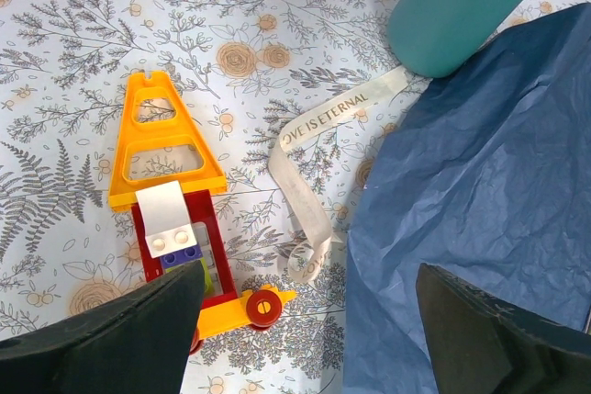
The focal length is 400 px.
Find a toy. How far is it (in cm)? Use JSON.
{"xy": [166, 201], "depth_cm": 29.1}
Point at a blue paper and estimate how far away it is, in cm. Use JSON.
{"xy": [512, 161], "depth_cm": 41.1}
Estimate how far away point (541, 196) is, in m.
0.43
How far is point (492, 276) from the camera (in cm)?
40.6
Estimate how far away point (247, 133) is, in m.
0.38
